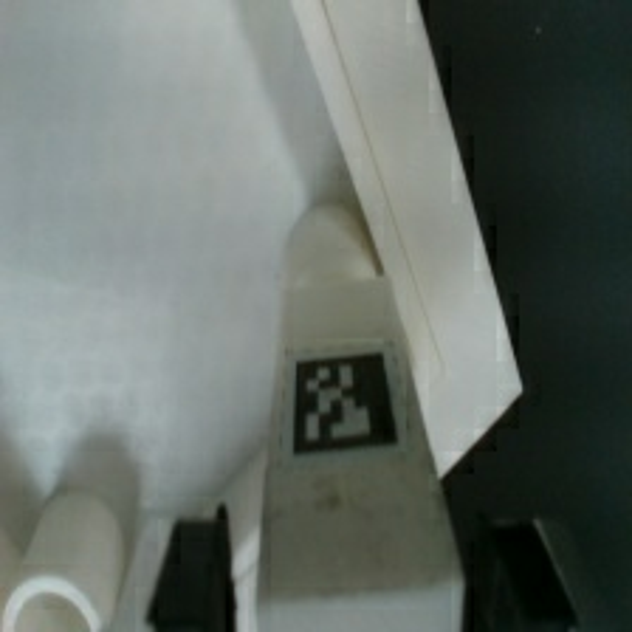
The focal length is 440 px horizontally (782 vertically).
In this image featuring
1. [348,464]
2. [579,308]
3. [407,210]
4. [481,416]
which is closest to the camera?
[348,464]

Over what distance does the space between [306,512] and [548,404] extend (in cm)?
15.0

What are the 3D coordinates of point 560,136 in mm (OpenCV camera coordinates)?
(86, -35, 162)

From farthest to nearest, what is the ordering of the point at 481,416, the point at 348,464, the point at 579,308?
the point at 579,308 → the point at 481,416 → the point at 348,464

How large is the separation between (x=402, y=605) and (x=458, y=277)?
0.269ft

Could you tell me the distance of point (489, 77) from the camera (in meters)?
0.153

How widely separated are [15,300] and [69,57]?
52mm

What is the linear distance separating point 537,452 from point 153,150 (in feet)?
0.555

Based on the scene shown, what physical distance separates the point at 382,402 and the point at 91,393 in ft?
0.388

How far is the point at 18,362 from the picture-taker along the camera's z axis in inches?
6.15

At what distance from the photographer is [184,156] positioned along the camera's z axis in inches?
5.71

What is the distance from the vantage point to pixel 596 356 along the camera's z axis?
0.611 feet

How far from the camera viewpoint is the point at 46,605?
160 mm

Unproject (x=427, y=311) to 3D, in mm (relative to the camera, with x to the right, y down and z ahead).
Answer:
(33, 0, 139)

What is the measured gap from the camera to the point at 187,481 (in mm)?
175

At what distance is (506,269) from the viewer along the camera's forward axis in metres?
0.172

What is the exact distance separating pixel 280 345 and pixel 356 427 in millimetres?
27

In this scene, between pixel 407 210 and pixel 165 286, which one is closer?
pixel 407 210

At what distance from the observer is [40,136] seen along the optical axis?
139 mm

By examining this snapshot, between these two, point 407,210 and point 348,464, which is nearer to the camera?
point 348,464

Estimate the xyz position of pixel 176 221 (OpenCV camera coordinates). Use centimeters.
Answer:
(-4.9, -1.7, 15.0)

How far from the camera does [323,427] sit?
90mm

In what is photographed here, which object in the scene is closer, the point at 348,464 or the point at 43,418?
the point at 348,464
